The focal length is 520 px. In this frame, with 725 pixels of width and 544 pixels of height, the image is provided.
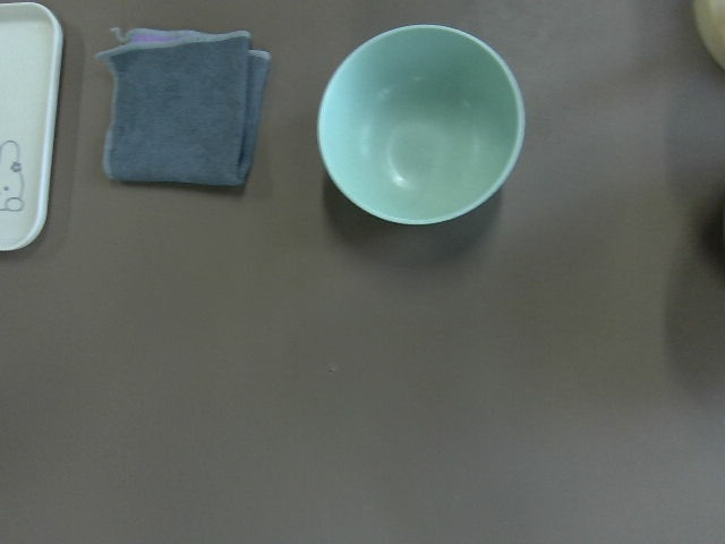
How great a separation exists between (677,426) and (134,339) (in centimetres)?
40.8

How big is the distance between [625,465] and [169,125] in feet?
1.398

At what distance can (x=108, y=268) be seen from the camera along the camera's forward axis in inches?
17.18

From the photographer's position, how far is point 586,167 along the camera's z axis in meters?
0.374

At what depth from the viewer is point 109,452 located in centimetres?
42.3

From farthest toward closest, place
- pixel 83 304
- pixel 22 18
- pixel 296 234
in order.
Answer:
pixel 22 18
pixel 83 304
pixel 296 234

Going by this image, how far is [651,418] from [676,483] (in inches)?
1.75

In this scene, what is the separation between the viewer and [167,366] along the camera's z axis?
42.0cm

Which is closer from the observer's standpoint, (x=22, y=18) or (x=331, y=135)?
(x=331, y=135)

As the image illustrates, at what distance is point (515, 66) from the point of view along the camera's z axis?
389mm

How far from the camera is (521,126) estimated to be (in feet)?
1.098

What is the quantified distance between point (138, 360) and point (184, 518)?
0.421ft

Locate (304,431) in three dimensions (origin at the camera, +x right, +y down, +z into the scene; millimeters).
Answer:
(-45, 122, 396)

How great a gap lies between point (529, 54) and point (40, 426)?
0.491m

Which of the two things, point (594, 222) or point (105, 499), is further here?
point (105, 499)

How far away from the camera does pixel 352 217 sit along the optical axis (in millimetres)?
403

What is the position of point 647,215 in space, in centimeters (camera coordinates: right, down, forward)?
(19.7, -3.8, 36.4)

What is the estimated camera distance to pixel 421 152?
39.3cm

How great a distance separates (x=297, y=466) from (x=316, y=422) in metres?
0.036

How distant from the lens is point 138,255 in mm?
432

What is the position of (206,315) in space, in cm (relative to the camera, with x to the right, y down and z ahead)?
(-12.5, 3.6, 41.8)

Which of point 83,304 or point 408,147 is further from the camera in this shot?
point 83,304

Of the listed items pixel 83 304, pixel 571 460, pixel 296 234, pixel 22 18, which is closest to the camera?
pixel 571 460
